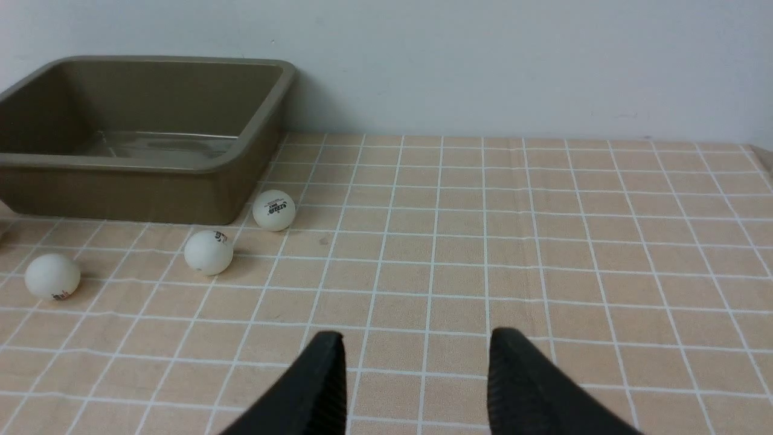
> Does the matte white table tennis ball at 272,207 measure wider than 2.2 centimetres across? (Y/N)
Y.
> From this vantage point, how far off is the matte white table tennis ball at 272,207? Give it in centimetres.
It's about 51.1 centimetres away.
